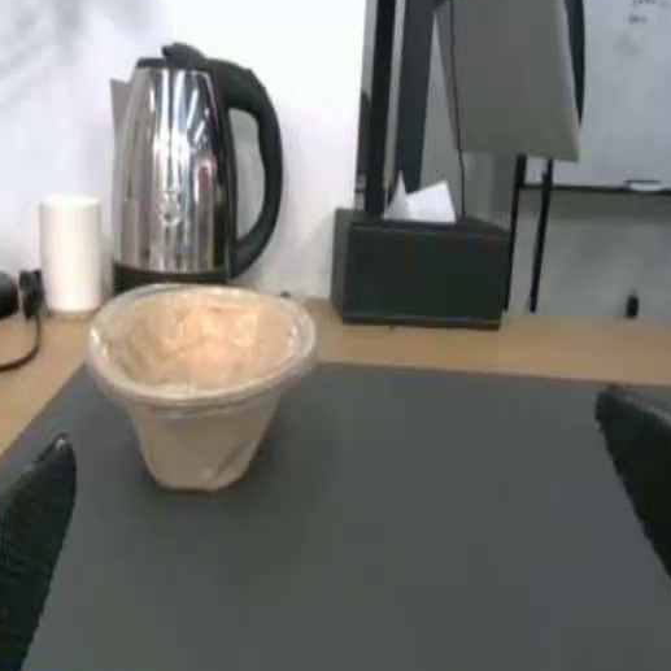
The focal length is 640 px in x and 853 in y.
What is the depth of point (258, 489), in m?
0.379
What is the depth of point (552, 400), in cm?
56.4
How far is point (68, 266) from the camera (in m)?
0.694
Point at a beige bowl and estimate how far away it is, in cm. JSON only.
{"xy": [200, 362], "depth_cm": 48.4}
